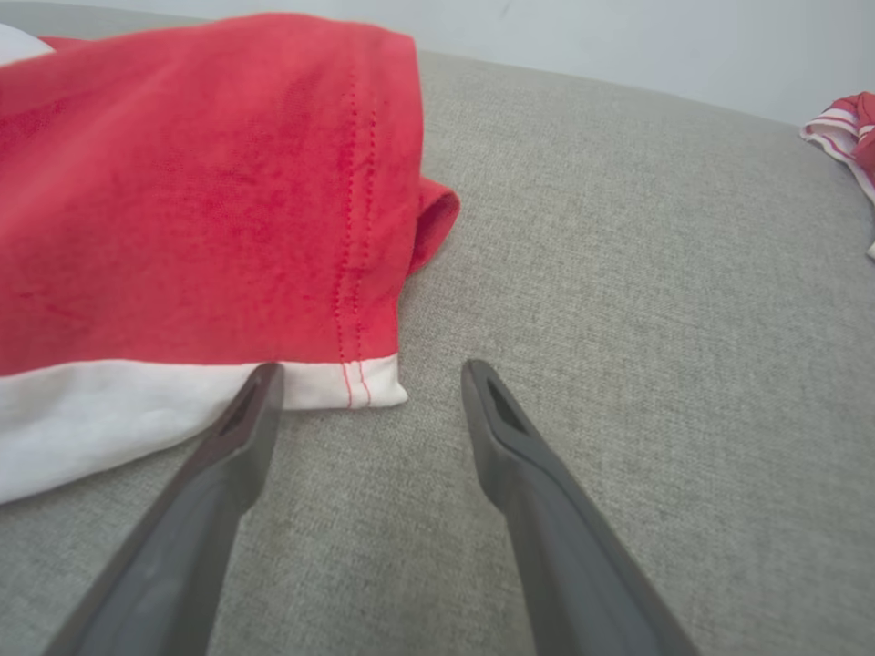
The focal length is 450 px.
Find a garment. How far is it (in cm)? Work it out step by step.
Location: (114, 265)
Edge pixels: (131, 35), (131, 459)
Size in the image = 459 - 35 = 424 px
True size ≈ 10.8 cm
Distance from the camera = focal length * true size / size in the image = 450 * 10.8 / 424 = 11.5 cm
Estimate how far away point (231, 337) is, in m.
0.12
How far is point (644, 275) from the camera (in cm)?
16.3
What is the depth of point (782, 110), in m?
0.41
